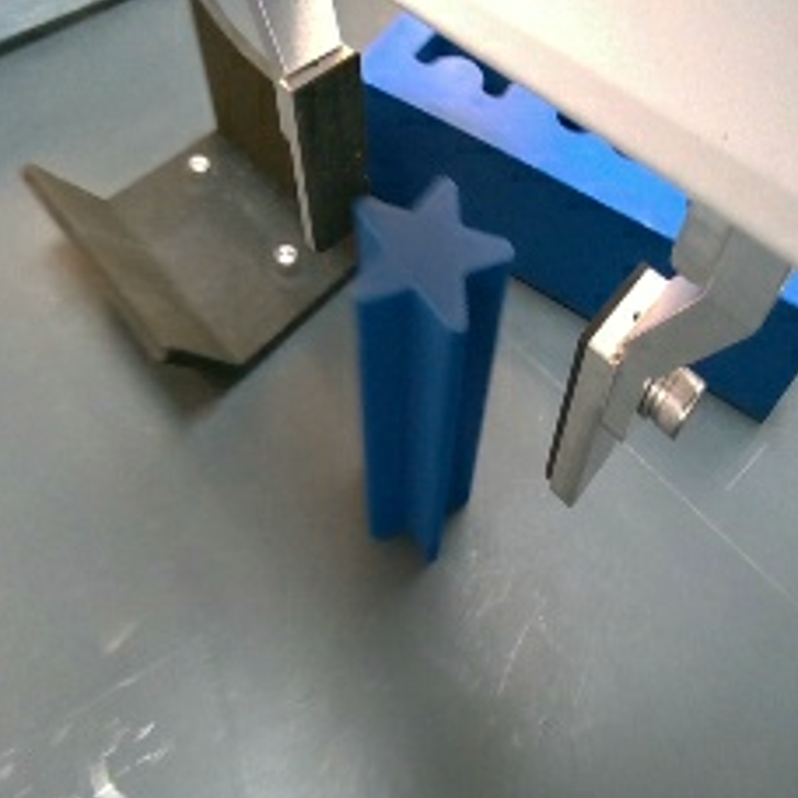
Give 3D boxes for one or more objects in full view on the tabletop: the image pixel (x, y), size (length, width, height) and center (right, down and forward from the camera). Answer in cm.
1. blue star-shaped prism: [428, 288], [4.0, 3.9, 10.0], [0.6, 0.4, 18.2] cm

